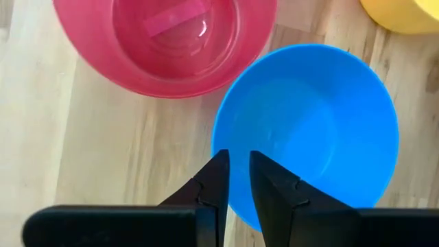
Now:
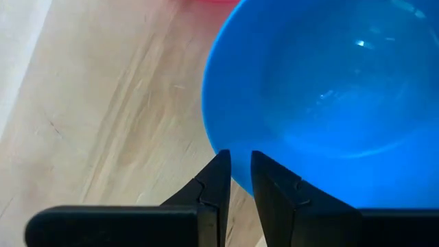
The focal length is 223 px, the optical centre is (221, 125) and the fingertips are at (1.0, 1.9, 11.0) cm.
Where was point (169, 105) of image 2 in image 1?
[172, 158]
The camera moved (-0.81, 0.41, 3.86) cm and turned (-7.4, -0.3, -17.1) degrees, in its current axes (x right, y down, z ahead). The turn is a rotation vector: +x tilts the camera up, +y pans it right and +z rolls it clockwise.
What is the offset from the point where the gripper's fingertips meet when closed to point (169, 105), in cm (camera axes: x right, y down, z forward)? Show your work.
Same point in image 1: (172, 158)
Lens distortion: small
Without the rotation = (172, 158) rotated by (7.4, 0.3, 17.1) degrees = (170, 114)
Disparity in y = 114 − 105 = 9 px, too small to triangulate
Estimated depth ≈ 13.7 cm
Right of the camera = (x − centre x) × depth / focal length = (169 − 221) × 13.7 / 223 = -3.2 cm
Down from the camera = (y − centre y) × depth / focal length = (105 − 125) × 13.7 / 223 = -1.2 cm
Offset = (right, down, depth) − fingertips = (-3.2, -1.2, 13.7) − (1.0, 1.9, 11.0) = (-4.2, -3.1, 2.7) cm
Would closing now pinch that exact spot? no
